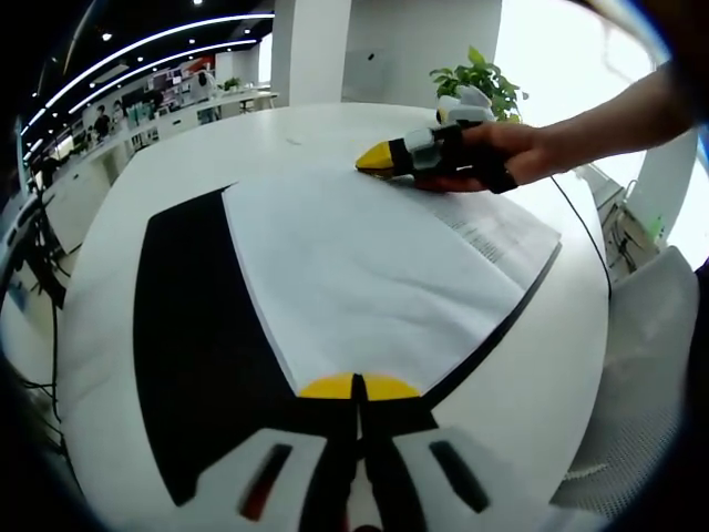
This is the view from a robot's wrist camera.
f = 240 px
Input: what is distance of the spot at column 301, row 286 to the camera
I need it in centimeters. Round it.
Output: I'd say 16 centimeters.
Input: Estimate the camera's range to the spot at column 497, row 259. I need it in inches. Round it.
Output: I'd say 8 inches.
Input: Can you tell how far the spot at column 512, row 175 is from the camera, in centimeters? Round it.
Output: I'd estimate 19 centimeters.
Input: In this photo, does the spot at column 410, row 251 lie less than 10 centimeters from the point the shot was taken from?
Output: No
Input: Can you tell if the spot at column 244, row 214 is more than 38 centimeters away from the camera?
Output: No
